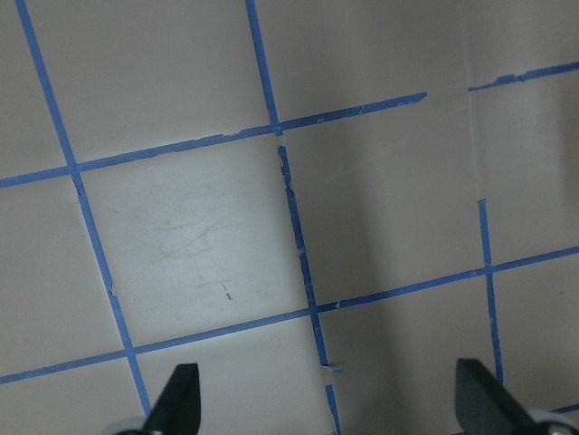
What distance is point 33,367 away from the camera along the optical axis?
530 mm

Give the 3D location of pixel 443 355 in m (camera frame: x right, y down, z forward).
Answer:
(0.211, 0.189, 0.582)

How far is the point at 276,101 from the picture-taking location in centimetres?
49.1

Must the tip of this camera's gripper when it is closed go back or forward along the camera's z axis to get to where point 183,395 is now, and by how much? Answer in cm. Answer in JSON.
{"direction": "back", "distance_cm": 3.5}

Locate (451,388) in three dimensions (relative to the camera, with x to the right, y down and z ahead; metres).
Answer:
(0.227, 0.239, 0.594)

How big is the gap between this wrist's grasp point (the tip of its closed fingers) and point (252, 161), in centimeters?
37.0

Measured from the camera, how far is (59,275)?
50.9 centimetres

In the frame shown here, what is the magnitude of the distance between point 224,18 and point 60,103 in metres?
0.207

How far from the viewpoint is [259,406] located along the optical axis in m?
0.571

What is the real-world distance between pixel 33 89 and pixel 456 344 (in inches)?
24.25

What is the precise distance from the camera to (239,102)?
19.17 inches

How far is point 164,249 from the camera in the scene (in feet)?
1.688

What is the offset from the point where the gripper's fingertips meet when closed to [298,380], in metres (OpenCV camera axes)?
(-0.003, 0.160, 0.408)

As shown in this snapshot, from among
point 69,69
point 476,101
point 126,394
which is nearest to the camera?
point 69,69

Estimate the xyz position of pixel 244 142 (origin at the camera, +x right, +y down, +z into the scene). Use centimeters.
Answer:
(-5.6, -9.0, 49.7)

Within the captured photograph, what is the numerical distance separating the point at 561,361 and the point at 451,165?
0.339 metres

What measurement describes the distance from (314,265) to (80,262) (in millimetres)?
286

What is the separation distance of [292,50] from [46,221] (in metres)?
0.350

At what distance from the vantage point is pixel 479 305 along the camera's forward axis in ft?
1.876

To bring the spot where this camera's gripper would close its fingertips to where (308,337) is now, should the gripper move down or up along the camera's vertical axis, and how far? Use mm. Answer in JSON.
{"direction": "down", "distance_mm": 100}

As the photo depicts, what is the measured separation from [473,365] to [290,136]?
1.303 feet

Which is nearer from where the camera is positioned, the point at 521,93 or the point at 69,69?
the point at 69,69

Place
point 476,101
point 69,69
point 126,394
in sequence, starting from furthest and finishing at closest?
1. point 126,394
2. point 476,101
3. point 69,69

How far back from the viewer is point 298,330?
554 millimetres

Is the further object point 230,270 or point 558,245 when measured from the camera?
point 558,245

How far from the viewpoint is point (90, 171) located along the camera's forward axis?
0.487m
